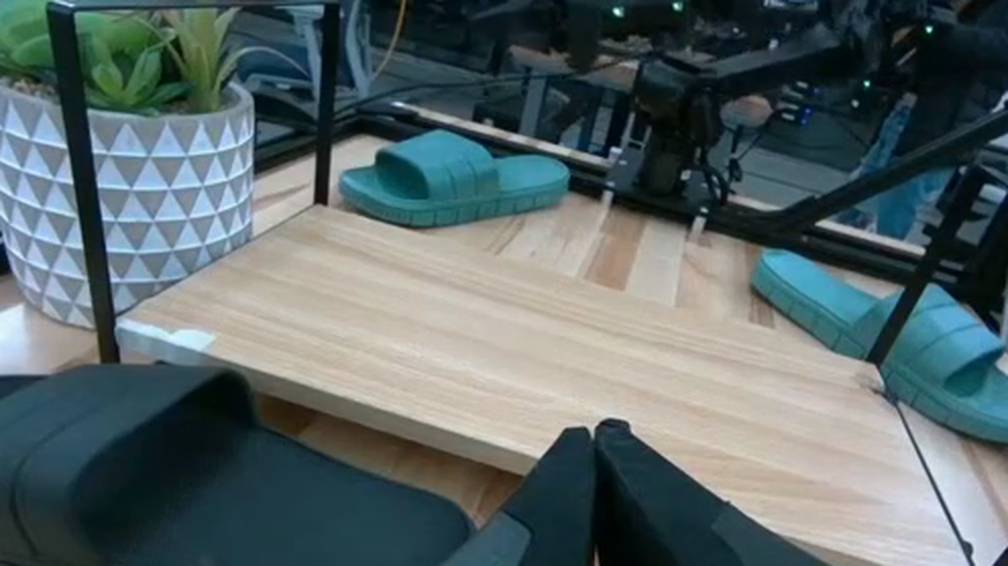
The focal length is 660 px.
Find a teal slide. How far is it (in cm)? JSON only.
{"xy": [436, 186], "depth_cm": 56.2}
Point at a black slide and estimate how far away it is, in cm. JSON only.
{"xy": [76, 483], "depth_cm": 20.9}
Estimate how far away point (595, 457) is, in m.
0.09
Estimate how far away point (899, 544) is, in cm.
28.9
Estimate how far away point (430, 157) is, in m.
0.57
